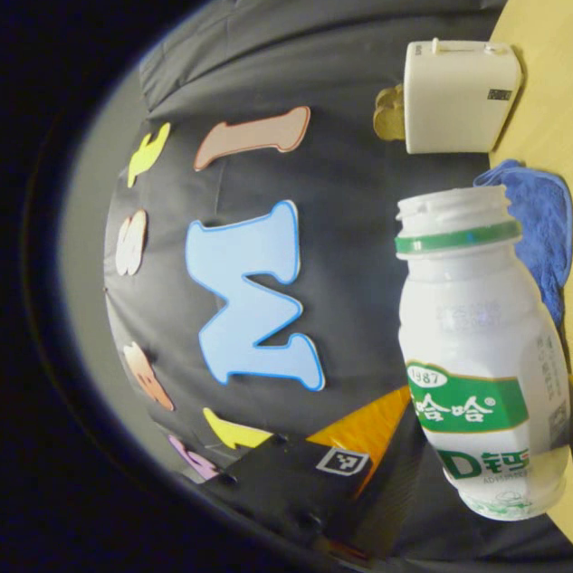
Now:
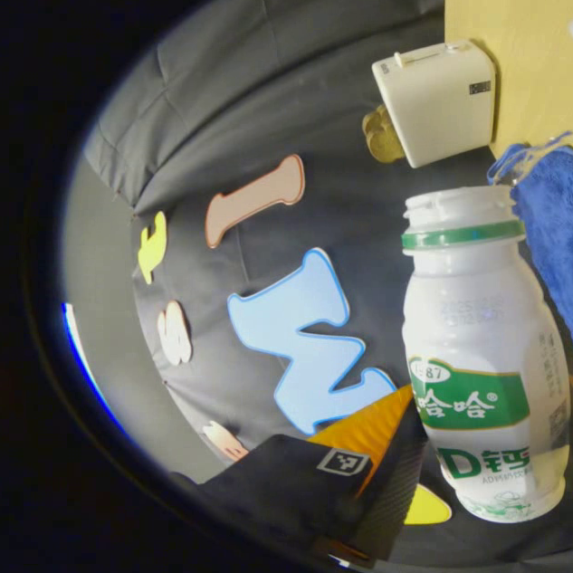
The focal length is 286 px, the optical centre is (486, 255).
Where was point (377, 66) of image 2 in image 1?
[412, 46]
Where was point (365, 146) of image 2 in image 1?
[370, 118]
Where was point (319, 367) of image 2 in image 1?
[252, 319]
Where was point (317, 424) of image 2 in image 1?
[231, 375]
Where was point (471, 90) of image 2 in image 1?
[490, 94]
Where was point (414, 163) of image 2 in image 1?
[410, 149]
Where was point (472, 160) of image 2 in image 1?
[473, 164]
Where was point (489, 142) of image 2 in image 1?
[489, 150]
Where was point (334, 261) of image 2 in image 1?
[301, 218]
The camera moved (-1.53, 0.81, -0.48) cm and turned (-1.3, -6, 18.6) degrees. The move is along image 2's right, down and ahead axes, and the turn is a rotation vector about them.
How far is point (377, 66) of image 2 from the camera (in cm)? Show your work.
Match in image 1: (412, 46)
Lens distortion: too large to triangulate
Depth ≈ 25.4 cm
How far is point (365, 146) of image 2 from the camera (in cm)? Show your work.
Match in image 1: (370, 118)
Lens distortion: too large to triangulate
Depth ≈ 39.9 cm
